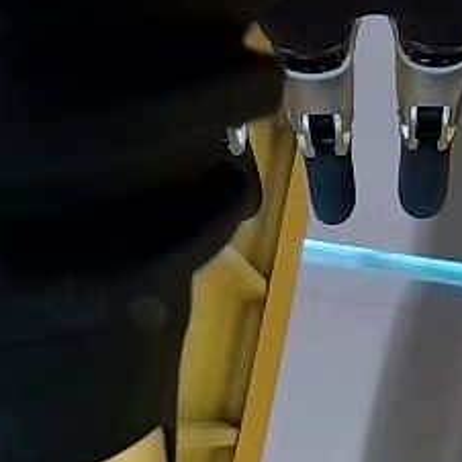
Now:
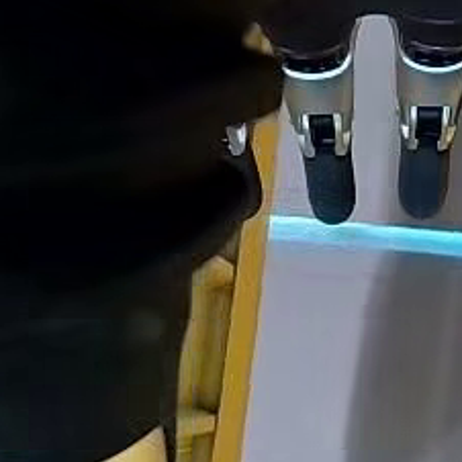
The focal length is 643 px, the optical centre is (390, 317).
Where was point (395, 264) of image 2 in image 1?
[420, 294]
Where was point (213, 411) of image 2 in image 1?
[235, 426]
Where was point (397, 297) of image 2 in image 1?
[421, 325]
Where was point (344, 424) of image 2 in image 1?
[360, 450]
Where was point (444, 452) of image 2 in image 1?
out of view
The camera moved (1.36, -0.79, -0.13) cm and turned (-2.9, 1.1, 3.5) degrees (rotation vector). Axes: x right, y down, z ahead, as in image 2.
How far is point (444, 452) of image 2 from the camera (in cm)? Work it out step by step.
Match in image 1: out of view, so can't triangulate
Depth by eye ≈ 83.1 cm
